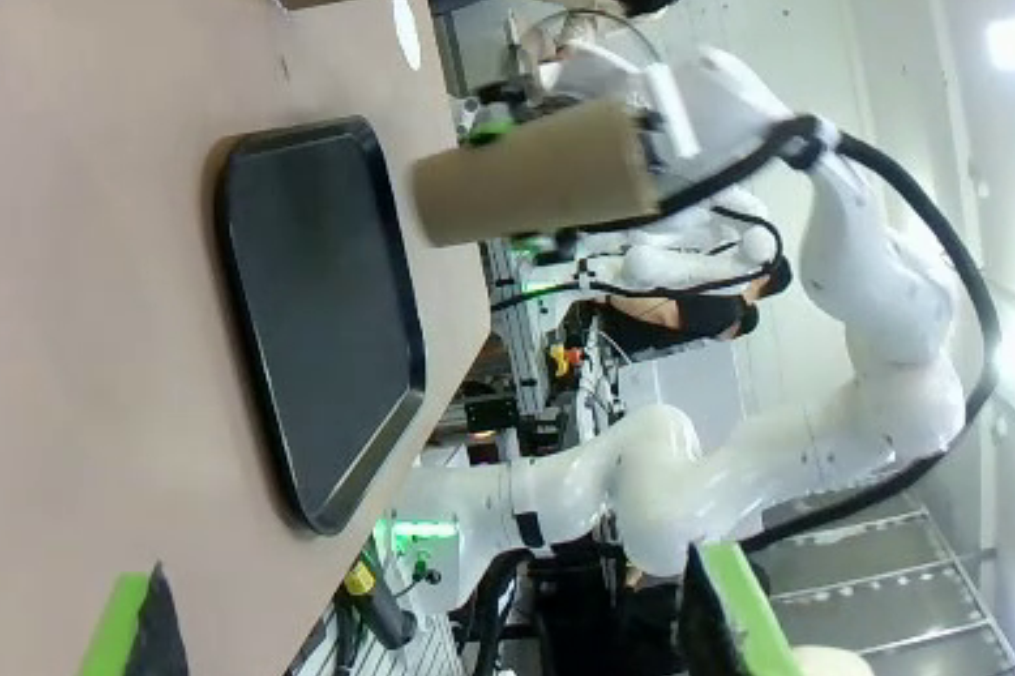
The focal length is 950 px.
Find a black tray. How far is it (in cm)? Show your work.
Pixel: (306, 199)
Opposite edges: (286, 130), (364, 495)
Size in the image = sqrt((364 - 286)^2 + (495 - 130)^2) = 373 px
Physical size ≈ 27.3 cm
Distance = focal length * physical size / size in the image = 950 * 27.3 / 373 = 69.5 cm
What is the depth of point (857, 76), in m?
4.467
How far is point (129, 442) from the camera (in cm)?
42.4
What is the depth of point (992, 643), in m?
3.349
